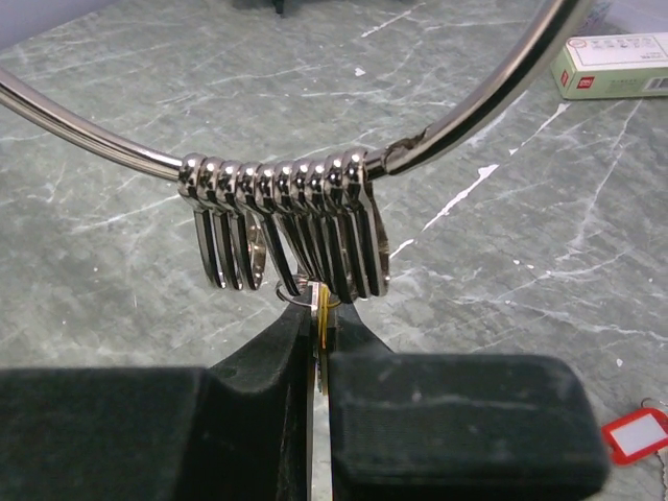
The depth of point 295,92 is 17 in.
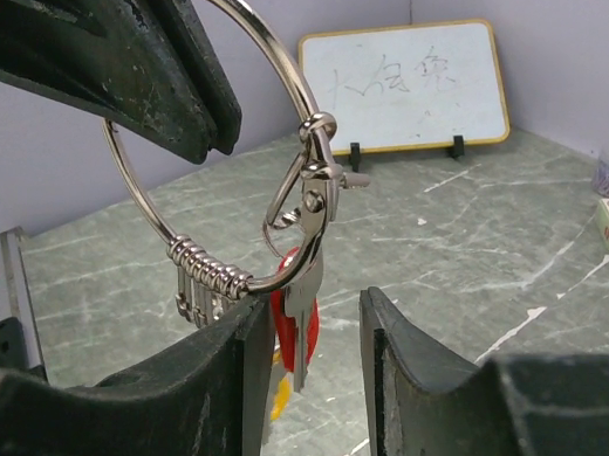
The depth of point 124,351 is 19 in.
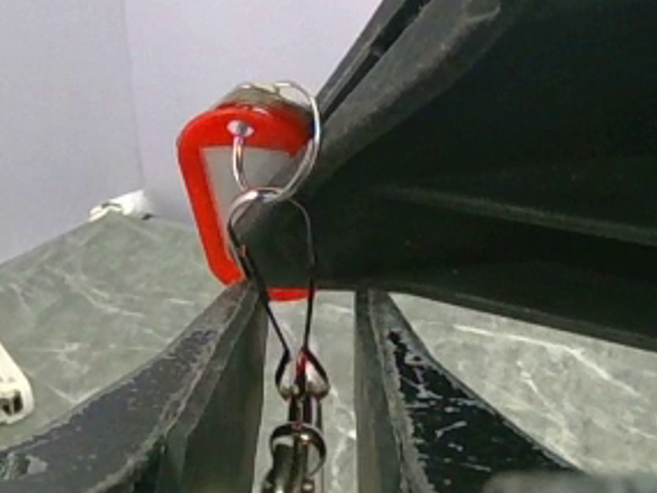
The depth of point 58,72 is 33 in.
